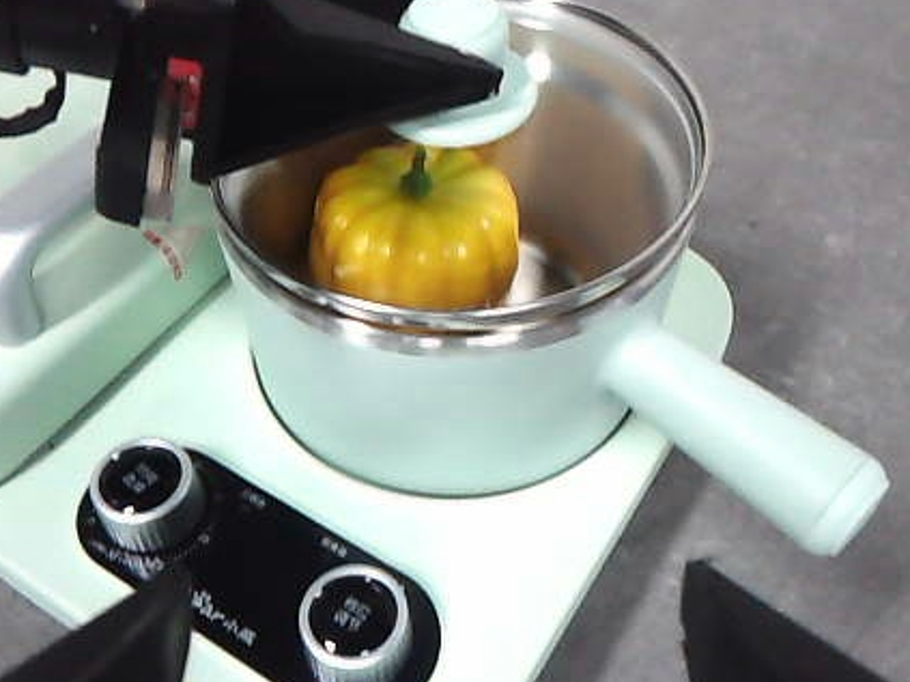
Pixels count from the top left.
Q: How far ahead, along the approach direction, is the steamer from the gripper fingers? Roughly is fine. Say it as you would aloud.
A: One hundred sixty-two millimetres
Q: How far must the jaws travel forward to reach the level of the yellow-orange pumpkin? Roughly is fine. Say it as you would aloud.
A: Two hundred thirty-four millimetres
Q: How far left/right must the TCP travel to sit in line with the yellow-orange pumpkin? Roughly is fine. Say it as you would aloud.
A: Left by six millimetres
Q: What is the lateral distance, with direction, from the gripper tips to the steamer? Roughly is fine. Say it as you would aloud.
A: Right by eight millimetres
